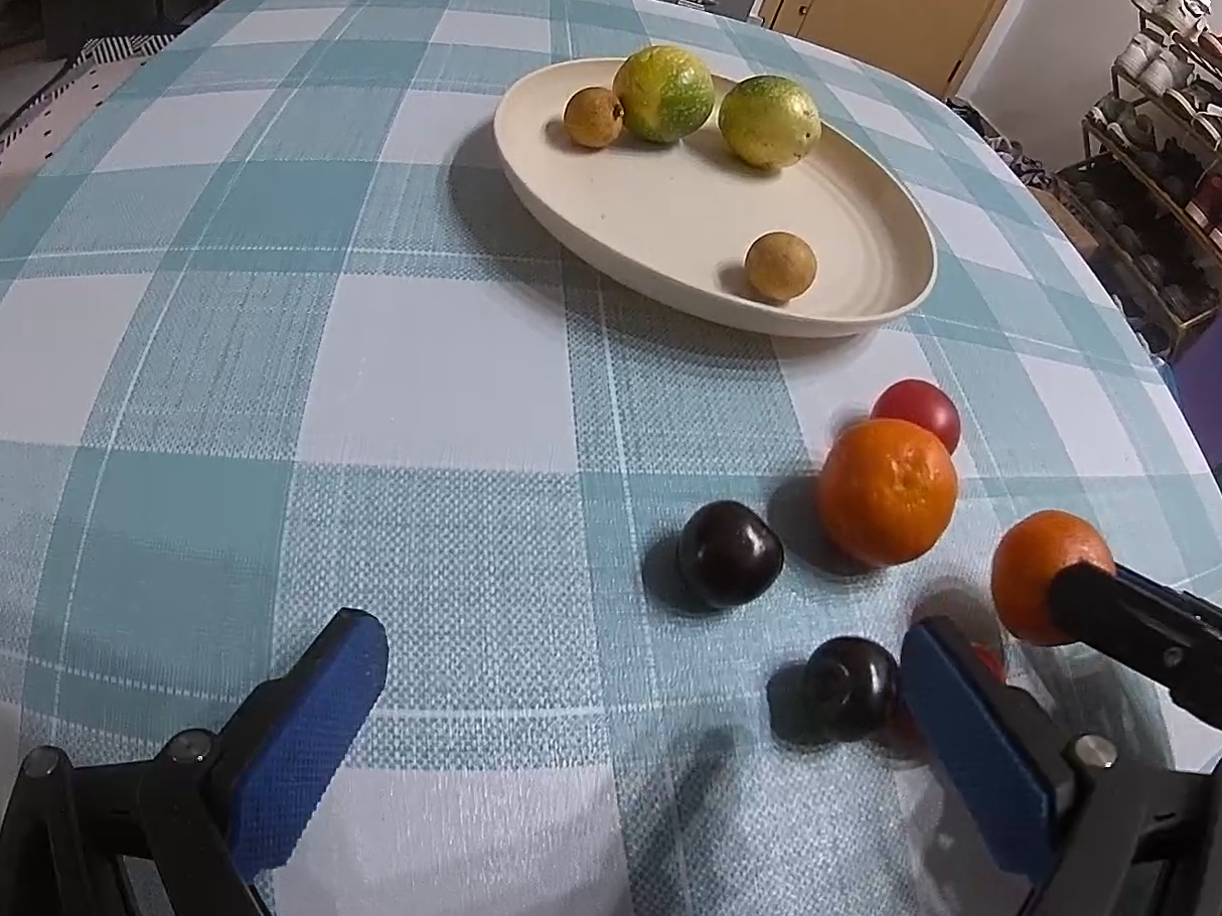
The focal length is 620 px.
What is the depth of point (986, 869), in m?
0.12
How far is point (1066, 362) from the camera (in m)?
0.29
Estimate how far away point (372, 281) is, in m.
0.18
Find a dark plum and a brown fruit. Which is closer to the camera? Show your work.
Dark plum: at (730, 558), depth ≈ 14.1 cm
Brown fruit: at (780, 267), depth ≈ 20.9 cm
Compare the depths: 14.1 < 20.9
Answer: dark plum
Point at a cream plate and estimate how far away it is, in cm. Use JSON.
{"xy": [668, 221], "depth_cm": 23.8}
